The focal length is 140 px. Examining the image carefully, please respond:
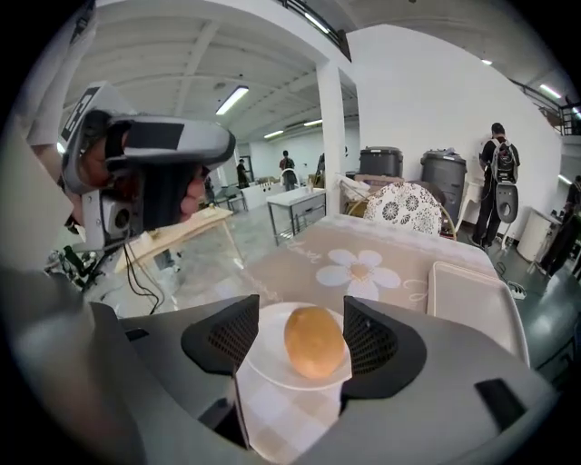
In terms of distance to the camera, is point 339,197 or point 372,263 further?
point 339,197

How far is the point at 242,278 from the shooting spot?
11.39 inches

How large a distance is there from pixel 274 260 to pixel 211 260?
2.05 meters

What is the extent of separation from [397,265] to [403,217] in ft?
1.58

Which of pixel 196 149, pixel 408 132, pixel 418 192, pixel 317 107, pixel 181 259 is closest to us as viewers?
pixel 196 149

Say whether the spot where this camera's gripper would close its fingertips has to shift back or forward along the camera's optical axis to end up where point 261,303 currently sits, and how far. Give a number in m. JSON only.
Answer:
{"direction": "forward", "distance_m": 0.123}

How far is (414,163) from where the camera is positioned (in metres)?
1.58

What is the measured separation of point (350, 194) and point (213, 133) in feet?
4.44

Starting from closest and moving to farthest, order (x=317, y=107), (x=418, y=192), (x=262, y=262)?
(x=262, y=262) → (x=418, y=192) → (x=317, y=107)

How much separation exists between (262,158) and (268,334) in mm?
5882

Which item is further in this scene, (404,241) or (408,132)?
(408,132)

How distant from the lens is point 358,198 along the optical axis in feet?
4.00

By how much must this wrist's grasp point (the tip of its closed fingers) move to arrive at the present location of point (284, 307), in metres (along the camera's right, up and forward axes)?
(-0.010, -0.072, 0.101)

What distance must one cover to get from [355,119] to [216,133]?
5591mm

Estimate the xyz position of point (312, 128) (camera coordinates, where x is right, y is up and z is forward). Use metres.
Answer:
(0.639, 3.665, 4.198)

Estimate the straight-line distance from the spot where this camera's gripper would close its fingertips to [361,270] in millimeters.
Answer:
236

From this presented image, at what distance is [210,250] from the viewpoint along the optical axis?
2.18 m

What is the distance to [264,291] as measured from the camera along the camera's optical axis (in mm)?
254

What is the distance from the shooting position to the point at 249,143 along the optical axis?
4741 millimetres

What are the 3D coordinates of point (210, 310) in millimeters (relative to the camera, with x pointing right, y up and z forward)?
(-47, -44, 63)

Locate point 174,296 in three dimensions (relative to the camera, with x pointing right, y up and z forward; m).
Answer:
(-1.480, -0.807, 1.273)

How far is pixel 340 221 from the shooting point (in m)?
0.51

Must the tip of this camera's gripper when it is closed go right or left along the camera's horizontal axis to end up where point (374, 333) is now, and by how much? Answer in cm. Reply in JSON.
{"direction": "right", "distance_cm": 4.8}

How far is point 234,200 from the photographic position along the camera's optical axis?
376.6cm

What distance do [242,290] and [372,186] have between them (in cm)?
177.6

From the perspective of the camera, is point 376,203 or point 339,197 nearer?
point 376,203

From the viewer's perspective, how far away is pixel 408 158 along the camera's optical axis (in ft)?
5.33
